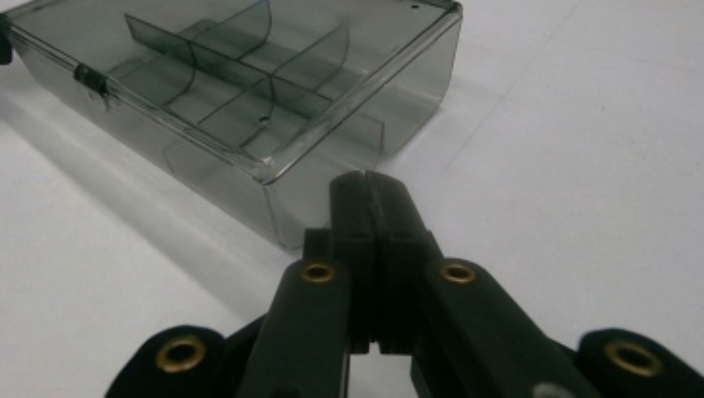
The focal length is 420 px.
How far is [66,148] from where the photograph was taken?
0.197 meters

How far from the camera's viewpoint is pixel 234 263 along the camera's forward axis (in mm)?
151

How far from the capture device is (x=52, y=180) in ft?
0.596

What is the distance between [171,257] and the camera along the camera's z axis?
153 millimetres

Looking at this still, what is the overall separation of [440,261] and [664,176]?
5.98 inches

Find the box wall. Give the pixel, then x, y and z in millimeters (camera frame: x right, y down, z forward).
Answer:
(242, 88), at (-55, -55, 206)

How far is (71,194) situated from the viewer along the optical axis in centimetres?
17.6

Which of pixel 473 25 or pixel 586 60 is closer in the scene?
pixel 586 60

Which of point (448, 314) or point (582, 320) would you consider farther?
point (582, 320)

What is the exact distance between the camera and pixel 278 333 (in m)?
0.057

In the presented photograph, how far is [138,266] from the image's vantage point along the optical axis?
151 mm

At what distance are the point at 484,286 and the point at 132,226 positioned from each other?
14.5 cm

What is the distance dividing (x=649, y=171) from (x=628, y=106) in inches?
1.80

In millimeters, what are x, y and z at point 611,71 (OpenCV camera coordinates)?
(138, -68, 227)

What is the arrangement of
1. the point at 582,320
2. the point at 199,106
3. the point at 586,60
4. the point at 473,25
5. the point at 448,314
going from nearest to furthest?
the point at 448,314 < the point at 582,320 < the point at 199,106 < the point at 586,60 < the point at 473,25

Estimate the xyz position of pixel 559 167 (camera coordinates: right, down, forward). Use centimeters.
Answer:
(8.7, -1.3, 17.9)

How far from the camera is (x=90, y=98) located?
0.567 ft

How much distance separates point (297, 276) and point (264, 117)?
145mm

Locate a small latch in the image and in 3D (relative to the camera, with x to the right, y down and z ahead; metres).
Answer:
(88, 81), at (-0.101, -0.045, 0.153)
